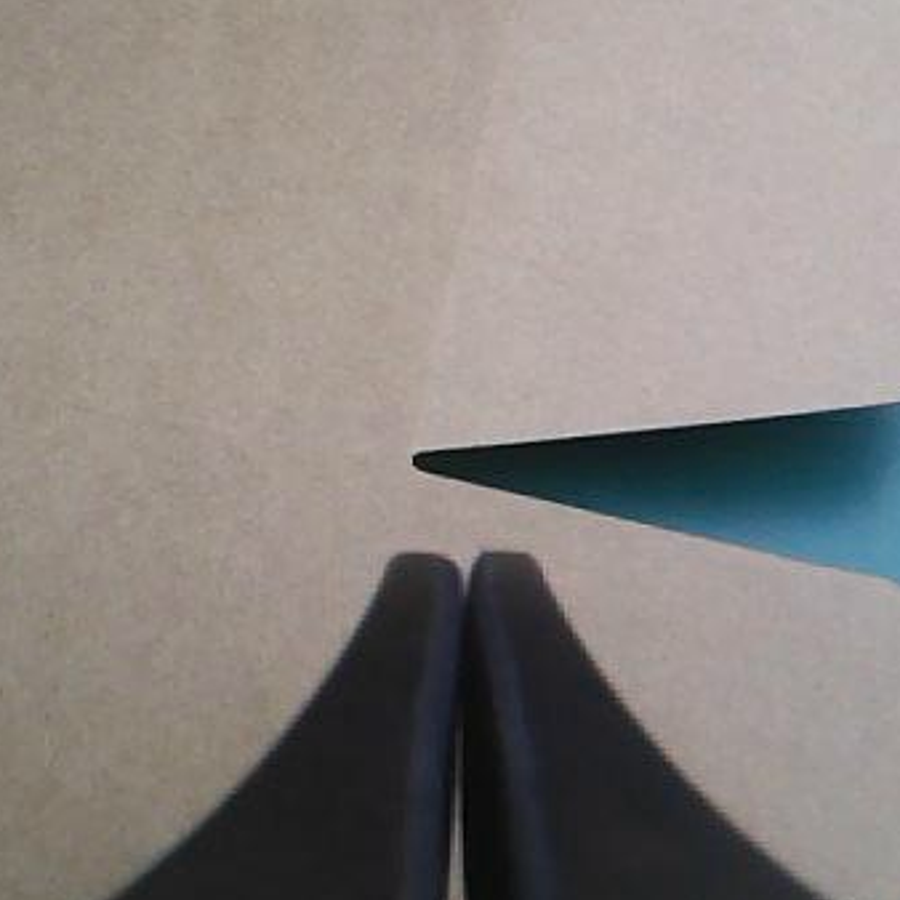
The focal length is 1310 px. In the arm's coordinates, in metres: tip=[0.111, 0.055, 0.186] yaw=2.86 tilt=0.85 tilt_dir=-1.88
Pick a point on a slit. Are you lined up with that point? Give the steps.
Slit: at (664, 448)
Spot straight below the gripper: (430, 795)
Gap right in the image ≈ 0.042 m
Gap up in the image ≈ 0.061 m
Image right, in the arm's axes = (cos(yaw), sin(yaw)) = (cos(2.86), sin(2.86)) = (-0.961, 0.278)
Image up, in the arm's axes = (-sin(yaw), cos(yaw)) = (-0.278, -0.961)
Move = gap right × image right + gap up × image up = 0.042 × (-0.961, 0.278) + 0.061 × (-0.278, -0.961) = (-0.057, -0.047) m
Goal = tip + move = (0.111, 0.055) + (-0.057, -0.047) = (0.054, 0.008) m
Length of the move = √((-0.057)² + (-0.047)²) = 0.074 m
Lined up (within 0.02 m)? 0.074 ≥ 0.02, so no
